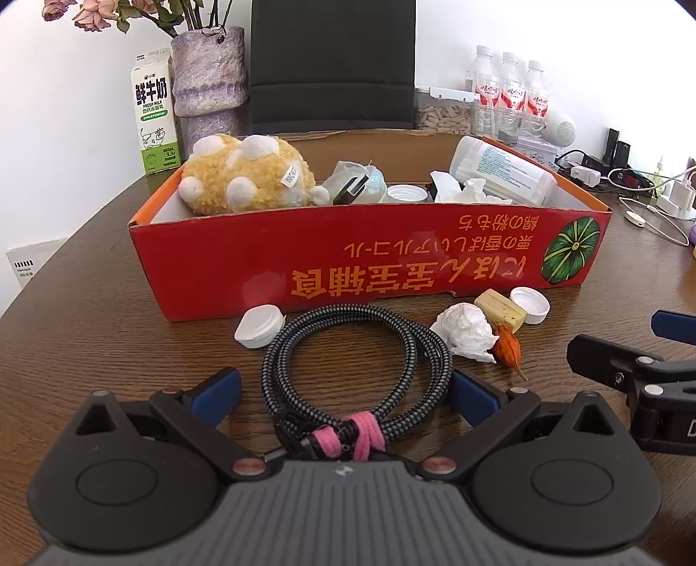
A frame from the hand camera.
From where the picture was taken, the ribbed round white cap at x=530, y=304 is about 7.5 inches away.
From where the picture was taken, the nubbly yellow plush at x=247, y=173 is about 6.9 inches away.
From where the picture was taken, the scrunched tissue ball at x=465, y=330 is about 6.4 inches away.
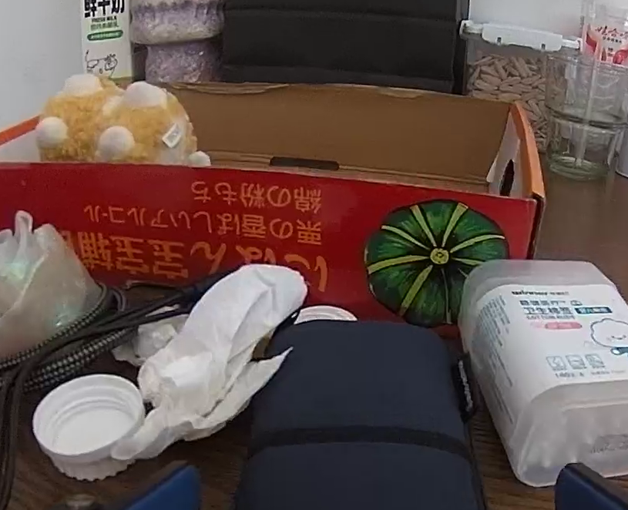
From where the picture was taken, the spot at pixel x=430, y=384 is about 6.5 inches away.
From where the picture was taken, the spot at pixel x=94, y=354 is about 8.1 inches away.
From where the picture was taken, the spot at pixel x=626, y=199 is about 17.3 inches away.
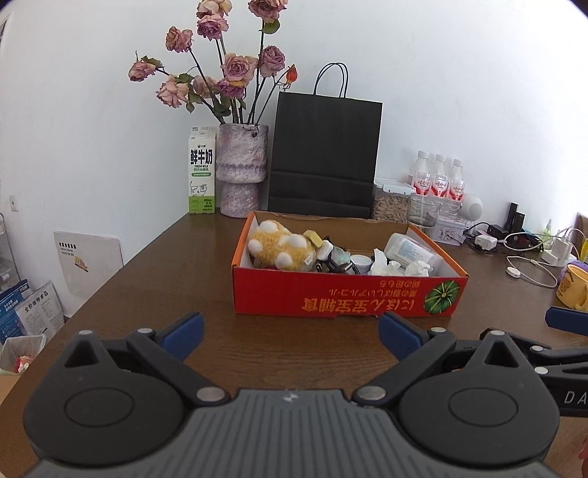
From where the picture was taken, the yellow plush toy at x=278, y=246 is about 14.2 inches away.
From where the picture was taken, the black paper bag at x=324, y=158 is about 24.7 inches away.
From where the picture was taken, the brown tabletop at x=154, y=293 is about 14.3 inches away.
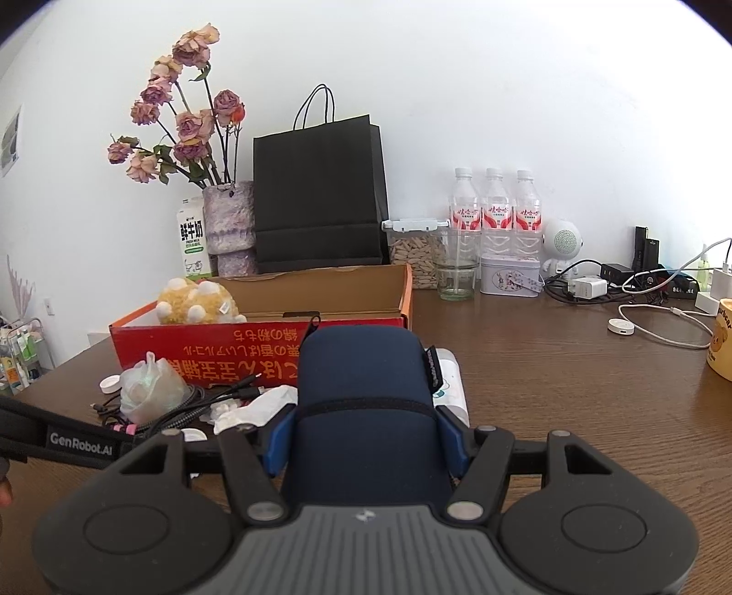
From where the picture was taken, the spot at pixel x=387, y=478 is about 3.9 inches away.
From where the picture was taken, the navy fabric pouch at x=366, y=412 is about 4.7 inches away.
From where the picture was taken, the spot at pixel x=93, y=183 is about 31.6 inches away.
